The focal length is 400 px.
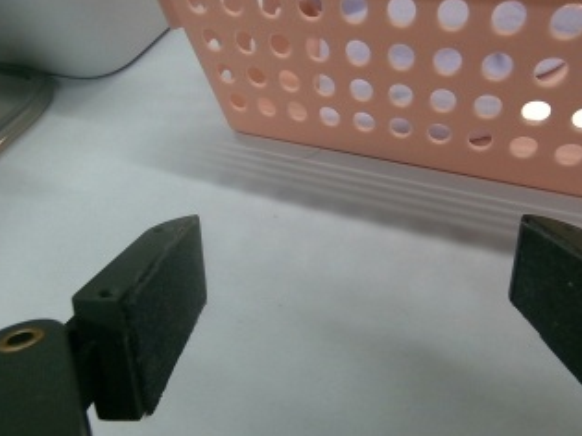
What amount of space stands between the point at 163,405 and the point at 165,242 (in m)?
0.075

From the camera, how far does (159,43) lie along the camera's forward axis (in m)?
0.277

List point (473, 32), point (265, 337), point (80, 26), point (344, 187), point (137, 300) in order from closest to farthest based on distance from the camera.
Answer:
point (137, 300) < point (473, 32) < point (265, 337) < point (344, 187) < point (80, 26)

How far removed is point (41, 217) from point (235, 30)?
0.127 meters

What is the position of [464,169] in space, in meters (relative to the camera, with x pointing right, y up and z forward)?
(0.070, 0.020, 0.155)

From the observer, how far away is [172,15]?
0.157m

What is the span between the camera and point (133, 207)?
0.189m

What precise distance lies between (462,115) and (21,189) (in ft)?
0.689

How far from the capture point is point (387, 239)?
0.150m

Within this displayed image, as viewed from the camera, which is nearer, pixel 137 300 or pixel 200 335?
pixel 137 300

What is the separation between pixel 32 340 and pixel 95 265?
0.117 m

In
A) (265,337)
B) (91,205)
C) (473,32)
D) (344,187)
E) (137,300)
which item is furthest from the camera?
(91,205)

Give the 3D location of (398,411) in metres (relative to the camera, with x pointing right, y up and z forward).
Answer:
(0.031, -0.057, 0.115)

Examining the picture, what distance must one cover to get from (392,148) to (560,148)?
0.199ft

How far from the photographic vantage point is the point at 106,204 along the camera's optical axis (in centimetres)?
19.3

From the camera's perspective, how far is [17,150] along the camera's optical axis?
9.17 inches

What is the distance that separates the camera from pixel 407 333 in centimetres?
12.8

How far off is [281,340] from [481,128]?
101mm

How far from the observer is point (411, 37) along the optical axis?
121 mm

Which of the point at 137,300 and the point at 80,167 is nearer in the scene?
the point at 137,300

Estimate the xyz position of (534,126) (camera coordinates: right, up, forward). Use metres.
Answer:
(0.081, 0.030, 0.126)

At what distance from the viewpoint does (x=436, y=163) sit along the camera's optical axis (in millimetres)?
159
